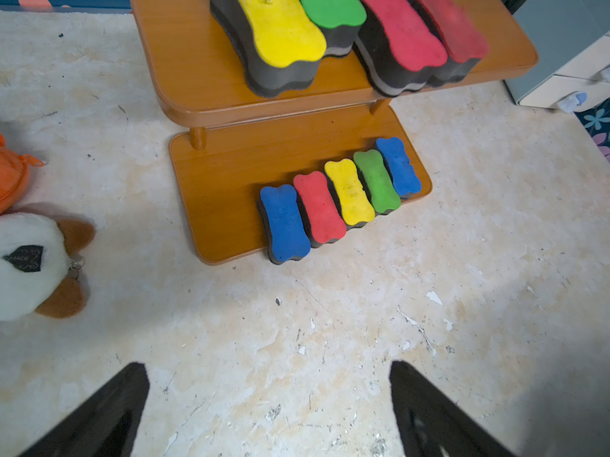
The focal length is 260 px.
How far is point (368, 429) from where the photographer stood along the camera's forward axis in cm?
23.6

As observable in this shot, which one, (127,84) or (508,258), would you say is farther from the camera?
(508,258)

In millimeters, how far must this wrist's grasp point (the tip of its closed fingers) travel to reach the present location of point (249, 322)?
144

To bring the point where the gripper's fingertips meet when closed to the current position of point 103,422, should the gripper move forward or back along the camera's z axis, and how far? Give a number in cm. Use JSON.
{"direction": "back", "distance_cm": 3.8}

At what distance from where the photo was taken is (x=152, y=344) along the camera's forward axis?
197 mm

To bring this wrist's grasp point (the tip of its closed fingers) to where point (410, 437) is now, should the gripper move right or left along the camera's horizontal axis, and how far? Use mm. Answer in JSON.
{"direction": "right", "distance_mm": 46}

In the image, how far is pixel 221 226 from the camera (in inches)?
9.40

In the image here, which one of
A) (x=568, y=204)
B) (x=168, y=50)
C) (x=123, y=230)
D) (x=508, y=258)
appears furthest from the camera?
(x=568, y=204)

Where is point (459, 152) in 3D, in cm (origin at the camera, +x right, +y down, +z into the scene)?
(22.2, -10.4, 40.6)

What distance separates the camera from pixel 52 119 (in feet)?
0.74

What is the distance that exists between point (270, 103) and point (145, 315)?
18.9cm

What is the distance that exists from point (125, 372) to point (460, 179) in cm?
42.8

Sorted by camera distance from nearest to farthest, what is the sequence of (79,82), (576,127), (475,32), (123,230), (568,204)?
(475,32), (123,230), (79,82), (568,204), (576,127)

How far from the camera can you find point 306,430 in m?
0.22

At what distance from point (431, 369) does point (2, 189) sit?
15.94 inches

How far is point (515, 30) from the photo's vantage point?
236 mm

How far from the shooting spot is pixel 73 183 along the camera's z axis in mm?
214

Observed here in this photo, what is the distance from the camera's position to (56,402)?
6.47 inches

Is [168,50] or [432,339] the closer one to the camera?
[168,50]

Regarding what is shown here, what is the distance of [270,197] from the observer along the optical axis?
0.24m

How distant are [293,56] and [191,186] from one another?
0.546 ft

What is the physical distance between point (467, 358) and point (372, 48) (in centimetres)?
29.8

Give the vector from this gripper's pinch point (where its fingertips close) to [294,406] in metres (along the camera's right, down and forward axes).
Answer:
(0.002, 0.094, 0.126)

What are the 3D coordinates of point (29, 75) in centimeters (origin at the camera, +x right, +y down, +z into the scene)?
(-28.7, -15.1, 23.1)

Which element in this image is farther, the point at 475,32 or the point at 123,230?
the point at 123,230

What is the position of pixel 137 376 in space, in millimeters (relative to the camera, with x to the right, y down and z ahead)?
(-51, 42, 71)

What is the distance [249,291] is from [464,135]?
0.39 meters
